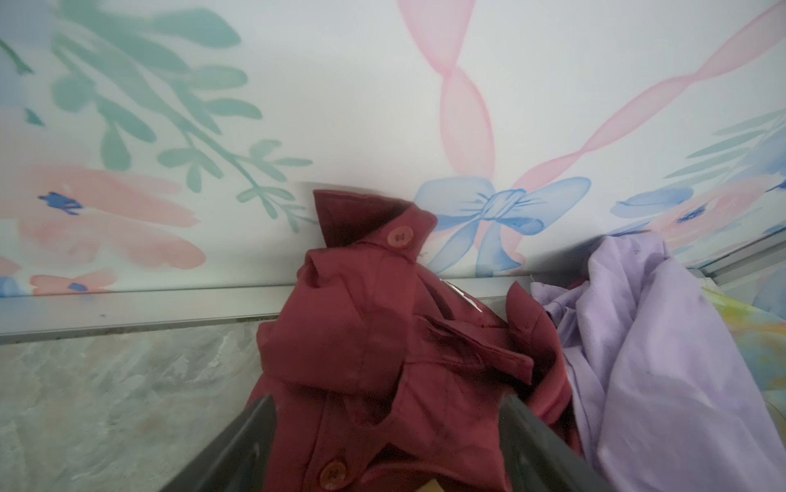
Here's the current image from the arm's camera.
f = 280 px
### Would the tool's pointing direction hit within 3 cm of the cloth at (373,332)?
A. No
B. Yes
B

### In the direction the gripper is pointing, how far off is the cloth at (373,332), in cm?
2.2 cm

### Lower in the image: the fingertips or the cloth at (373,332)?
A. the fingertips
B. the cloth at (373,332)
A

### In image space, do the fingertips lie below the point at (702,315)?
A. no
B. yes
B

